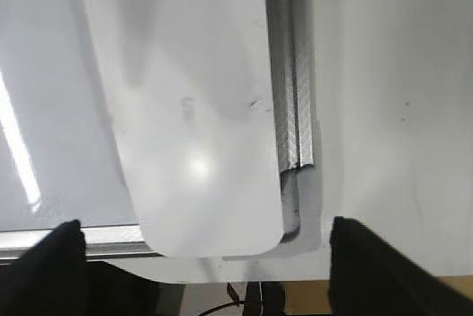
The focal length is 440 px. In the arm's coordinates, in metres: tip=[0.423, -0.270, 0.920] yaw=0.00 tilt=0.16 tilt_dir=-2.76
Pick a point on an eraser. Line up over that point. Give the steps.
Eraser: pixel (191, 110)
Spot straight below the gripper: (224, 153)
Error right in the image ≈ -0.013 m
Error up in the image ≈ 0.017 m
Image right, in the arm's axes = (cos(yaw), sin(yaw)) = (cos(0.00), sin(0.00)) = (1.000, 0.000)
Image up, in the arm's axes = (-sin(yaw), cos(yaw)) = (0.000, 1.000)
Move = error right × image right + error up × image up = -0.013 × (1.000, 0.000) + 0.017 × (0.000, 1.000) = (-0.013, 0.017) m
New position = tip + move = (0.423, -0.270) + (-0.013, 0.017) = (0.410, -0.253) m
Distance to move = √((-0.013)² + 0.017²) = 0.021 m
Lined up to begin with (within 0.02 m)? 0.021 ≥ 0.02, so no
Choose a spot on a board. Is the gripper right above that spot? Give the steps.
Board: pixel (11, 92)
Spot straight below the gripper: (224, 153)
Error right in the image ≈ -0.101 m
Error up in the image ≈ 0.009 m
Image right, in the arm's axes = (cos(yaw), sin(yaw)) = (cos(0.00), sin(0.00)) = (1.000, 0.000)
Image up, in the arm's axes = (-sin(yaw), cos(yaw)) = (0.000, 1.000)
Move = error right × image right + error up × image up = -0.101 × (1.000, 0.000) + 0.009 × (0.000, 1.000) = (-0.101, 0.009) m
New position = tip + move = (0.423, -0.270) + (-0.101, 0.009) = (0.322, -0.261) m
Distance to move = √((-0.101)² + 0.009²) = 0.101 m
Lined up (within 0.02 m)? 0.101 ≥ 0.02, so no
